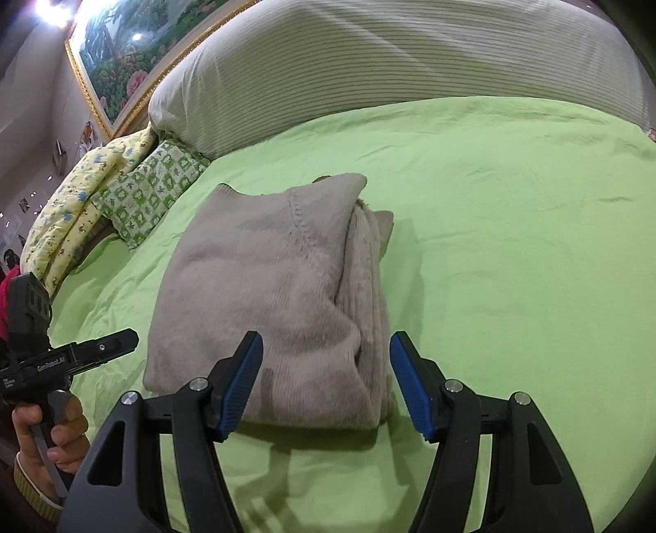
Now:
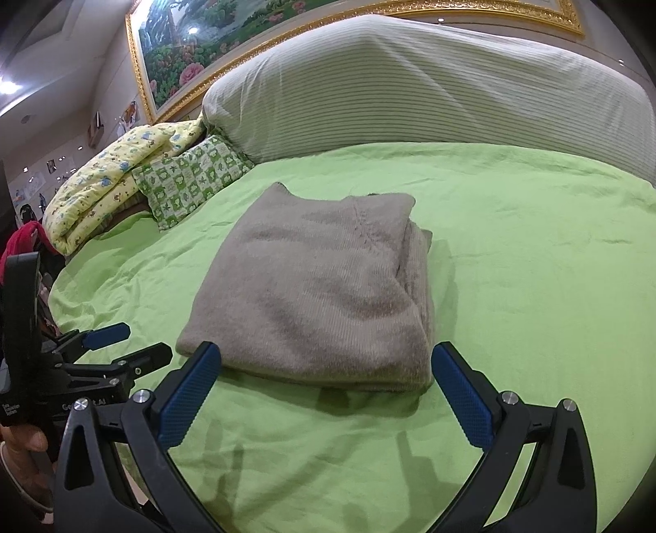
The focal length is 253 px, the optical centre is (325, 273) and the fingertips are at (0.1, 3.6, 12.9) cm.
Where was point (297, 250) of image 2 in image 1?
[229, 273]
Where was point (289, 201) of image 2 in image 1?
[232, 205]
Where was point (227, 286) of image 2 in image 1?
[169, 324]
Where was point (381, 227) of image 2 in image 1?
[316, 228]
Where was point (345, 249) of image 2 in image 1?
[278, 263]
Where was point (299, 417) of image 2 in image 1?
[256, 457]
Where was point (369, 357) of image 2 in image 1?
[301, 406]
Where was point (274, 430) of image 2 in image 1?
[236, 468]
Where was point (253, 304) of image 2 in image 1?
[193, 342]
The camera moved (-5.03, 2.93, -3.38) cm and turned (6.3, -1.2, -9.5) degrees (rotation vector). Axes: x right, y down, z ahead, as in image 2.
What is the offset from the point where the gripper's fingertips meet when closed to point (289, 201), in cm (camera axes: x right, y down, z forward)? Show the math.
Same point in image 1: (232, 205)
Lens distortion: too large to triangulate
Depth by eye ≈ 33.2 cm
Right of the camera ≈ -4.9 cm
Down from the camera ≈ -9.8 cm
From the fingertips = (right, down, depth) - fingertips = (-4.9, -9.8, 33.2) - (0.1, 3.6, 12.9) = (-5.0, -13.4, 20.3) cm
Between the fingers? no
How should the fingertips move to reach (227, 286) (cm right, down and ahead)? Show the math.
Same point in image 1: (169, 324)
Lens distortion: too large to triangulate
Depth by eye ≈ 22.0 cm
Right of the camera ≈ -9.0 cm
Down from the camera ≈ 1.3 cm
From the fingertips = (right, down, depth) - fingertips = (-9.0, 1.3, 22.0) - (0.1, 3.6, 12.9) = (-9.1, -2.3, 9.1) cm
Between the fingers? no
